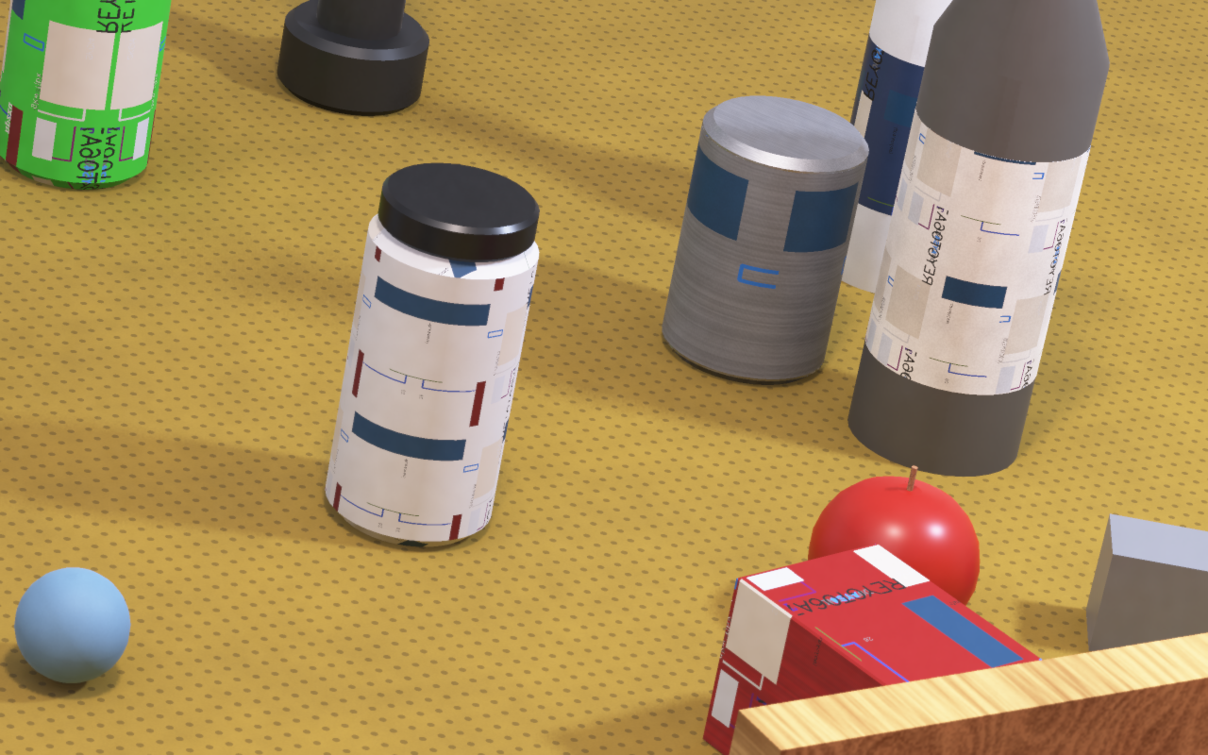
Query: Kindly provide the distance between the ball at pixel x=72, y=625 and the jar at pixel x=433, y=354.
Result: 0.7 feet.
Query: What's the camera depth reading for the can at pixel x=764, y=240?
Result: 6.8 feet.
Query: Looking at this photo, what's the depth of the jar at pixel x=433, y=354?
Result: 6.2 feet.
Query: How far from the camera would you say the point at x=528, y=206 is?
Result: 6.2 feet.
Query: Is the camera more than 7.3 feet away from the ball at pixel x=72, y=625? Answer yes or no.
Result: No.
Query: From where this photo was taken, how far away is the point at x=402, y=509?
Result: 6.3 feet.
